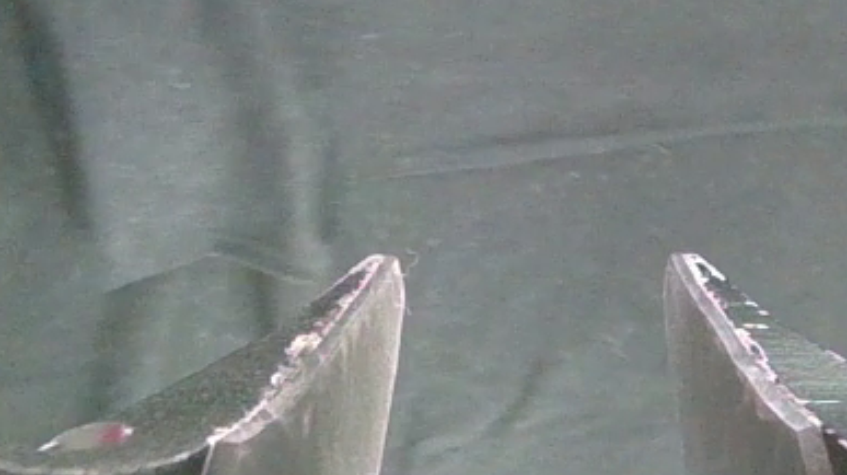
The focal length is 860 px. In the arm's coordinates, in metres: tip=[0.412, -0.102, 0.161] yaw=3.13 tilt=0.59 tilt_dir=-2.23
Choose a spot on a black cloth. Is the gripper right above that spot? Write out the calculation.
Black cloth: pixel (204, 36)
Where the gripper would land: (364, 46)
Gap right in the image ≈ -0.046 m
Gap up in the image ≈ 0.018 m
Image right, in the arm's axes = (cos(yaw), sin(yaw)) = (cos(3.13), sin(3.13)) = (-1.000, 0.012)
Image up, in the arm's axes = (-sin(yaw), cos(yaw)) = (-0.012, -1.000)
Move = gap right × image right + gap up × image up = -0.046 × (-1.000, 0.012) + 0.018 × (-0.012, -1.000) = (0.046, -0.019) m
Target = tip + move = (0.412, -0.102) + (0.046, -0.019) = (0.458, -0.121) m
Distance to move = √(0.046² + (-0.019)²) = 0.050 m
Lined up (within 0.02 m)? 0.050 ≥ 0.02, so no
